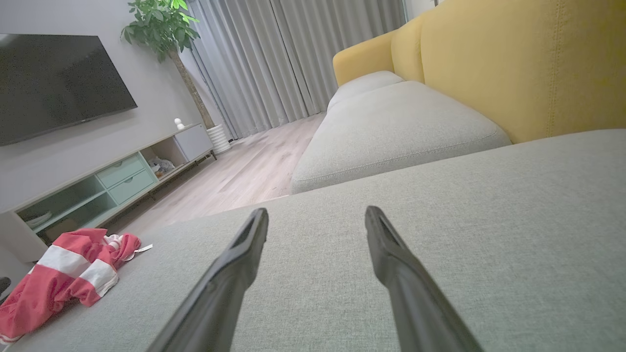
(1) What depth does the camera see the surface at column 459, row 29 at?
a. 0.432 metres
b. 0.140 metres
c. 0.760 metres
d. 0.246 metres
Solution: c.
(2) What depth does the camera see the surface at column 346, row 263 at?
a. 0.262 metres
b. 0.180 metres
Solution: a.
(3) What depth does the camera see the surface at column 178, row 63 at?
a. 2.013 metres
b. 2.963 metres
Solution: b.
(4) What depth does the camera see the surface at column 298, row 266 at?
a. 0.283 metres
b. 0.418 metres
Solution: a.
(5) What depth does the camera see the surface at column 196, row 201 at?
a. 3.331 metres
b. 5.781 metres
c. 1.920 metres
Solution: c.
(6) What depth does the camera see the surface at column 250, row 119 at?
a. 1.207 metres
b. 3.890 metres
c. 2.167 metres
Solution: b.
